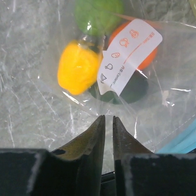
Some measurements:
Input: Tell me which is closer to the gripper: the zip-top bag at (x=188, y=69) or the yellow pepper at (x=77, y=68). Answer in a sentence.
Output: It would be the yellow pepper.
